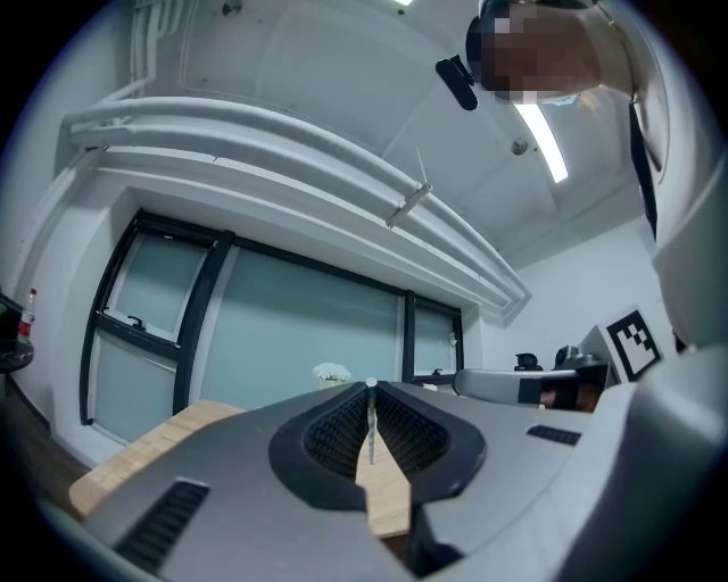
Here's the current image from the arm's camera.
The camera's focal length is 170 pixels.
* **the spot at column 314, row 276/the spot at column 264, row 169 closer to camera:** The spot at column 264, row 169.
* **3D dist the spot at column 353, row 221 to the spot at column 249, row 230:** 29 in.
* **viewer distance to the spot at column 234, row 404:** 32 in.
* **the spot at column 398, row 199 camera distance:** 42 in.
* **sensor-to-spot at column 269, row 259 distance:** 48 in.
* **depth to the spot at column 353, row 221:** 47 in.
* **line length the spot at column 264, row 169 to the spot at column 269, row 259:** 25 in.
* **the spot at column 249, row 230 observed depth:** 40 in.
